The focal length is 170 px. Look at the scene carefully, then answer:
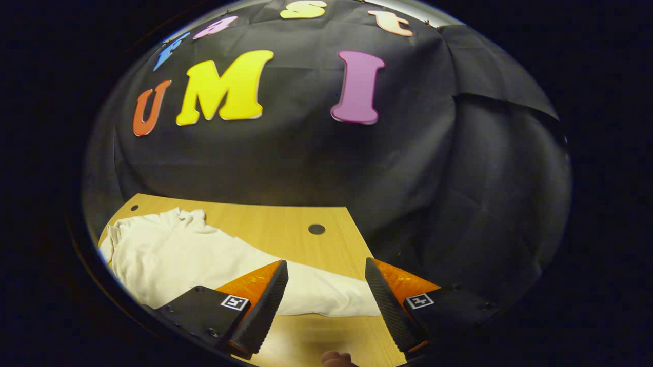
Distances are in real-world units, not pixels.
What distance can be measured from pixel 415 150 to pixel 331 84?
15.56 inches

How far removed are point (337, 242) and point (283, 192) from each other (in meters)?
0.29

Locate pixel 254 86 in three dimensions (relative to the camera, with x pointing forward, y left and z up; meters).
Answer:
(0.414, 0.236, 0.363)

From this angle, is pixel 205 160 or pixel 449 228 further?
pixel 205 160

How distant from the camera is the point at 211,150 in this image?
0.49 metres

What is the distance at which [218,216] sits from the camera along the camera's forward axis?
0.50m

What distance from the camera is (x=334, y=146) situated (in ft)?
1.77

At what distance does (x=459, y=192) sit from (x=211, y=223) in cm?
85.8

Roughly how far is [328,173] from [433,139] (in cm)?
42.9

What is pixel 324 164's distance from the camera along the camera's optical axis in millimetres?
569

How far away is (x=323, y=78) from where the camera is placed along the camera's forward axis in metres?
0.43

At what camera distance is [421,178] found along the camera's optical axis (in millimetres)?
559

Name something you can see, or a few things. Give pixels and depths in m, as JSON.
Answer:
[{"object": "sleeve", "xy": [316, 297], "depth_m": 0.261}]

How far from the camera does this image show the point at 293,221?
548 mm

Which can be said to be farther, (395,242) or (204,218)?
(395,242)

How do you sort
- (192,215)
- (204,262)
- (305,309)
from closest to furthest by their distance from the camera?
(305,309), (204,262), (192,215)

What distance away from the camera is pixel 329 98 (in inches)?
18.34

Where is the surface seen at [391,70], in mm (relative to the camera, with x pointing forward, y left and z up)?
(417, -227, 456)
